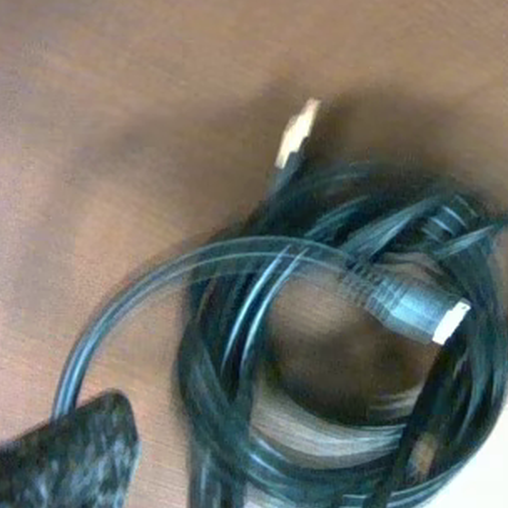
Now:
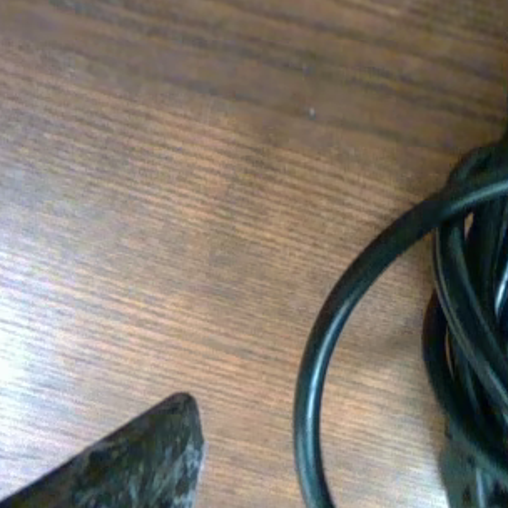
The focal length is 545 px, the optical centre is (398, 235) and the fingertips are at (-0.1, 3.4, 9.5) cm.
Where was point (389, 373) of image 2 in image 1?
[146, 382]
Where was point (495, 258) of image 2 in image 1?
[236, 305]
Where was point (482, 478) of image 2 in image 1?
[205, 469]
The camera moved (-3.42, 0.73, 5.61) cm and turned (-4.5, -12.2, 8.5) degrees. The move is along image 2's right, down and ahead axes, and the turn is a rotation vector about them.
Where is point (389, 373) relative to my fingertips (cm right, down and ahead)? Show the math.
Match in image 1: (146, 382)
Lens distortion: small
With the camera's turn undone = (146, 382) rotated by (4.5, 12.2, -8.5) degrees = (298, 353)
Shift in x = 298 - 389 = -91 px
Pixels from centre = 298 - 398 = -100 px
Depth = (focal length · move right - pixels from centre · move ahead) / shift = (545 · (-3.42) - (-100) · 5.61) / (-91) = (-1863.9 - (-561)) / (-91) = -1302.9 / (-91) = 14.3 cm
Right of the camera = (x - centre x) · depth / focal length = (389 - 398) · 14.3 / 545 = -0.2 cm
Down from the camera = (y - centre y) · depth / focal length = (373 - 235) · 14.3 / 545 = 3.6 cm
From the fingertips = (right, down, depth) - fingertips = (-0.2, 3.6, 14.3) - (-0.1, 3.4, 9.5) = (-0.1, 0.2, 4.8) cm
Between the fingers? no
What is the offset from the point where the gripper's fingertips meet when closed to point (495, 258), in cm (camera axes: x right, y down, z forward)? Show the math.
Match in image 1: (236, 305)
Lens distortion: small
With the camera's turn undone = (236, 305) rotated by (4.5, 12.2, -8.5) degrees = (365, 274)
Shift in x = 365 - 495 = -130 px
Pixels from centre = 365 - 398 = -33 px
Depth = (focal length · move right - pixels from centre · move ahead) / shift = (545 · (-3.42) - (-33) · 5.61) / (-130) = (-1863.9 - (-185.13)) / (-130) = -1678.77 / (-130) = 12.9 cm
Right of the camera = (x - centre x) · depth / focal length = (495 - 398) · 12.9 / 545 = 2.3 cm
Down from the camera = (y - centre y) · depth / focal length = (258 - 235) · 12.9 / 545 = 0.5 cm
From the fingertips = (right, down, depth) - fingertips = (2.3, 0.5, 12.9) - (-0.1, 3.4, 9.5) = (2.4, -2.9, 3.4) cm
Between the fingers? no
